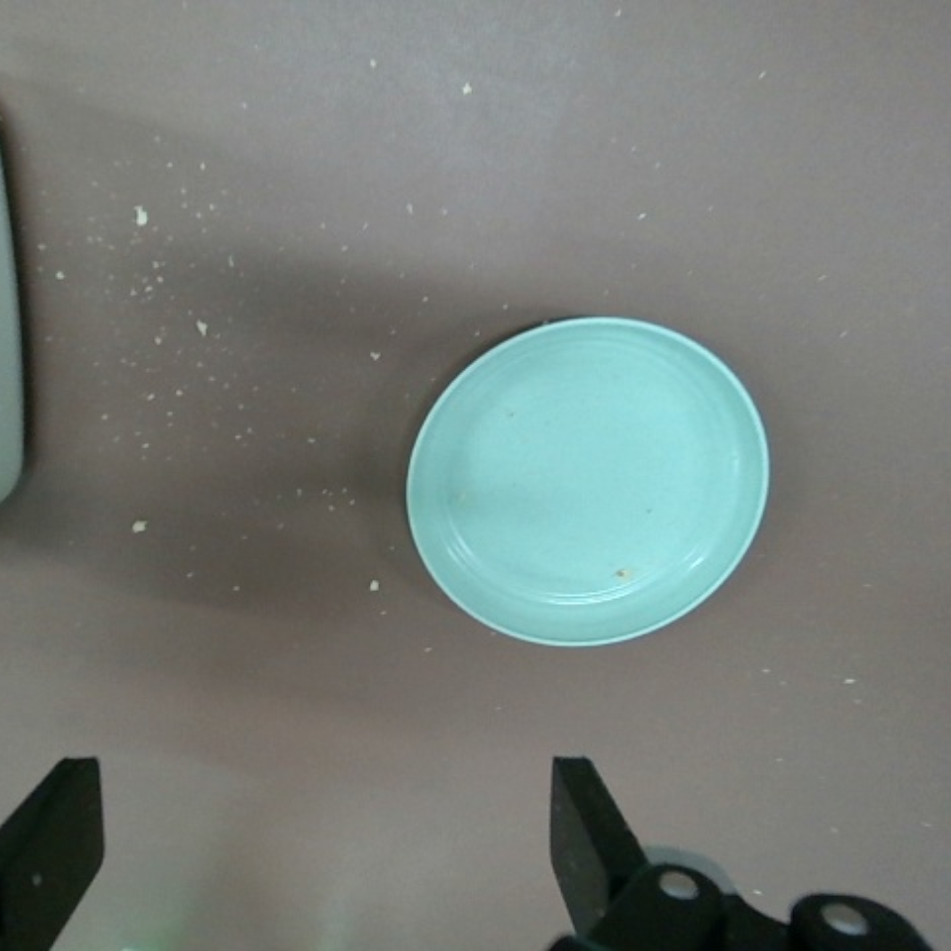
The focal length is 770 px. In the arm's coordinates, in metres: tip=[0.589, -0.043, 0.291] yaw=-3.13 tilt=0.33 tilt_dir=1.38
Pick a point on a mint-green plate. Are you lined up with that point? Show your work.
Mint-green plate: at (589, 480)
Where the gripper would land: (393, 383)
Error right in the picture ~ 0.114 m
Error up in the picture ~ -0.055 m
Picture right, in the arm's axes = (cos(yaw), sin(yaw)) = (cos(-3.13), sin(-3.13)) = (-1.000, -0.012)
Picture up, in the arm's axes = (-sin(yaw), cos(yaw)) = (0.012, -1.000)
Move = error right * picture right + error up * picture up = 0.114 * (-1.000, -0.012) + (-0.055) * (0.012, -1.000) = (-0.115, 0.054) m
New position = tip + move = (0.589, -0.043) + (-0.115, 0.054) = (0.474, 0.011) m
Distance to move = sqrt((-0.115)**2 + 0.054**2) = 0.127 m
Lined up (within 0.02 m)? 0.127 >= 0.02, so no
